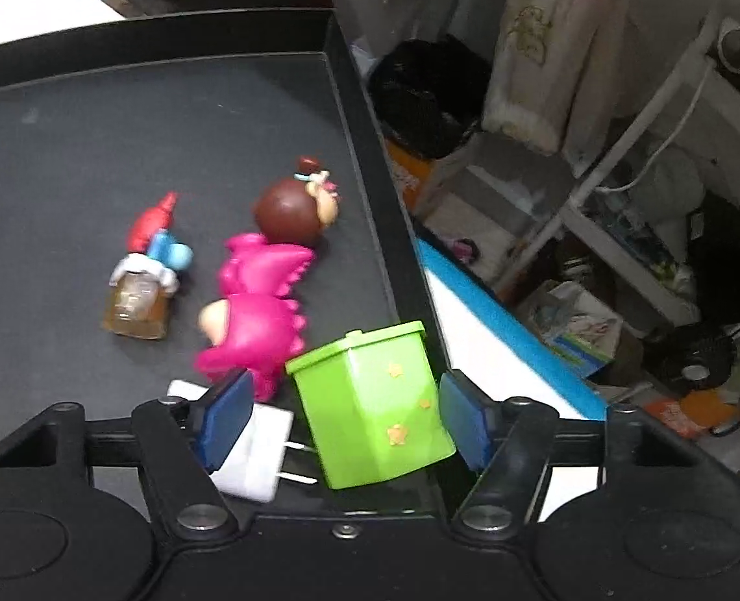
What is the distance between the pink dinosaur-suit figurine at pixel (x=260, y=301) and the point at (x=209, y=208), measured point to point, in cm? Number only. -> 7.1
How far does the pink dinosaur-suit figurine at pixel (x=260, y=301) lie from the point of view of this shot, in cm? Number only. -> 17.7
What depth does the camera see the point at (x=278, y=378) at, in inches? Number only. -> 7.1
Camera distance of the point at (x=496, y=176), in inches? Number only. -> 32.1
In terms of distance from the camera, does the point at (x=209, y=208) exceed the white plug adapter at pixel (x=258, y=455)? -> Yep.
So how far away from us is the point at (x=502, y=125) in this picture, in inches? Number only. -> 20.5
